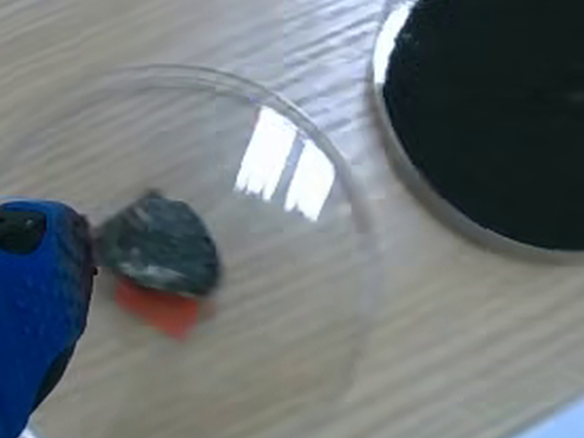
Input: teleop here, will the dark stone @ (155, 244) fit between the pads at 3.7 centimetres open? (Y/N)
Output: Y
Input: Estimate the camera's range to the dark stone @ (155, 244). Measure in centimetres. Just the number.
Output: 17.6
